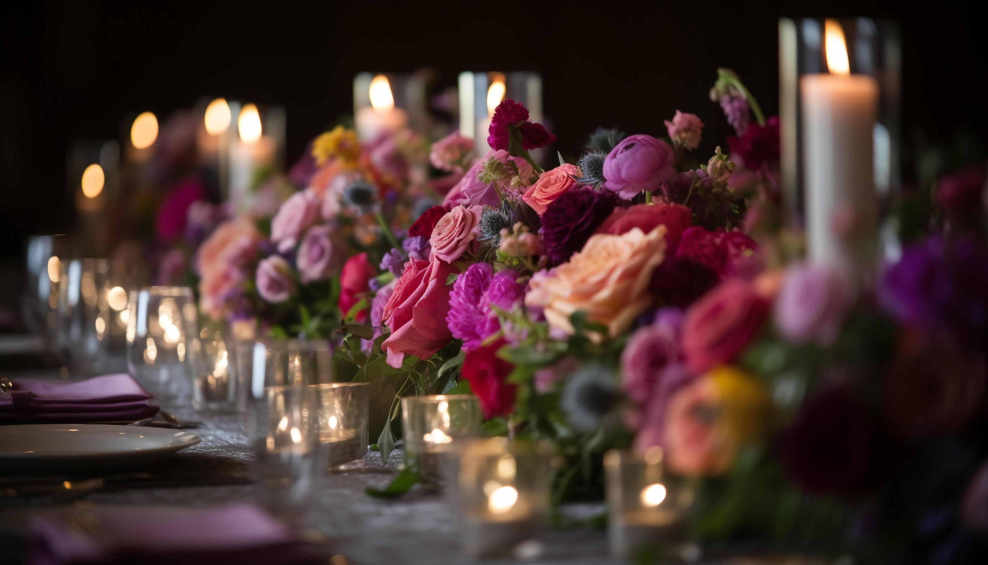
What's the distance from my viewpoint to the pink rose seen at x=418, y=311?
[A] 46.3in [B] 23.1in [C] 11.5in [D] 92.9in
A

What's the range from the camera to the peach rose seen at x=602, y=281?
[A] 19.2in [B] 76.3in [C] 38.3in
C

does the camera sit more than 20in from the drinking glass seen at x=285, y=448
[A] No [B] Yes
B

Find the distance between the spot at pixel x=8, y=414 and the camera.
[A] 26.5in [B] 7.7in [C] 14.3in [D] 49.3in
D

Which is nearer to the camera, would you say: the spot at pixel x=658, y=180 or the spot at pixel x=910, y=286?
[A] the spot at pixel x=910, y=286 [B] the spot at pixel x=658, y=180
A

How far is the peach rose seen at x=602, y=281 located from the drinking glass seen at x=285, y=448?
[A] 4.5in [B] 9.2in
B

